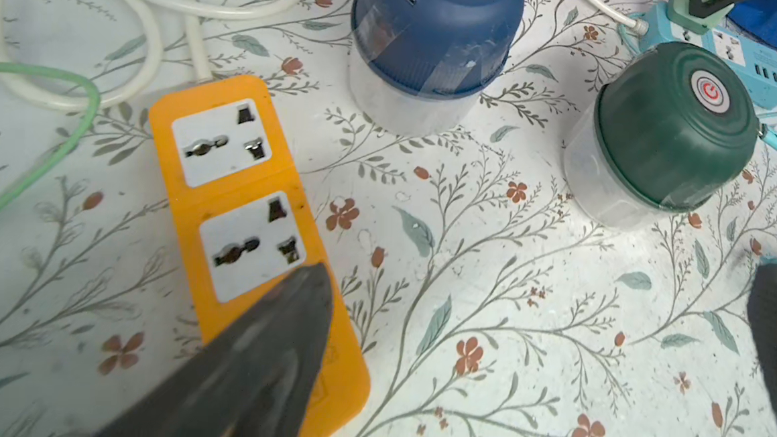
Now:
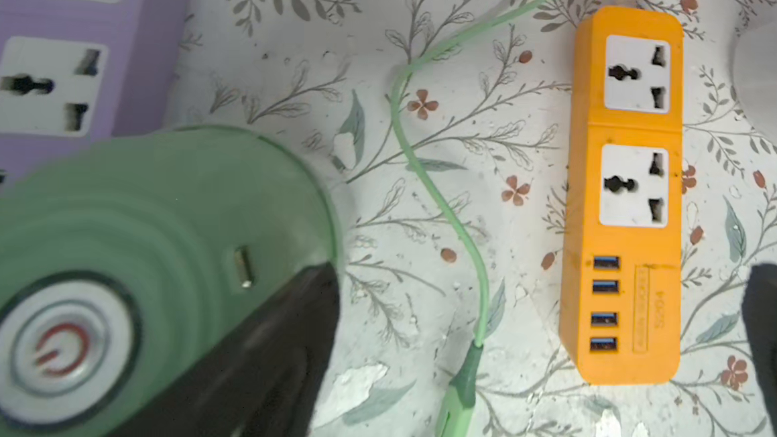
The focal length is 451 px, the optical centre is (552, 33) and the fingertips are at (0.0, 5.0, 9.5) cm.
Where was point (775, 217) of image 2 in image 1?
[450, 195]
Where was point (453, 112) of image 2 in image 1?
out of view
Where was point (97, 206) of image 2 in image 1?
out of view
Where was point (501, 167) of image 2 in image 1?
[89, 338]
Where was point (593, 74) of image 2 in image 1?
[165, 164]
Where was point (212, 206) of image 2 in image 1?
out of view
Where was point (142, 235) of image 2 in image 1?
out of view
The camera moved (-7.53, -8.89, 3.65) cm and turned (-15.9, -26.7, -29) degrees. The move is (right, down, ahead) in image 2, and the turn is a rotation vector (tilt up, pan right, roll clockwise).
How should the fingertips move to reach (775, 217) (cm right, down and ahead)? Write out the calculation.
In image 1: (450, 195)
Lens distortion: small
With the camera's turn undone = (450, 195) rotated by (15.9, 26.7, 29) degrees = (625, 51)
Shift in y = 51 - 217 = -166 px
Pixels from centre = 51 - 33 = 18 px
Depth = (focal length · move down - pixels from centre · move ahead) / shift = (451 · (-8.89) - 18 · 3.65) / (-166) = (-4009.39 - 65.7) / (-166) = -4075.09 / (-166) = 24.5 cm
Right of the camera ≈ 12.2 cm
Down from the camera ≈ 9.4 cm
From the fingertips = (right, down, depth) - fingertips = (12.2, 9.4, 24.5) - (0.0, 5.0, 9.5) = (12.2, 4.4, 15.0) cm
Between the fingers? no
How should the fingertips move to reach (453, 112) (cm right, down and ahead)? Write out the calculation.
In image 1: out of view, so can't triangulate
Depth ≈ 22.7 cm
Right of the camera ≈ -5.0 cm
Down from the camera ≈ 3.7 cm
From the fingertips = (right, down, depth) - fingertips = (-5.0, 3.7, 22.7) - (0.0, 5.0, 9.5) = (-5.0, -1.3, 13.2) cm
Between the fingers? no
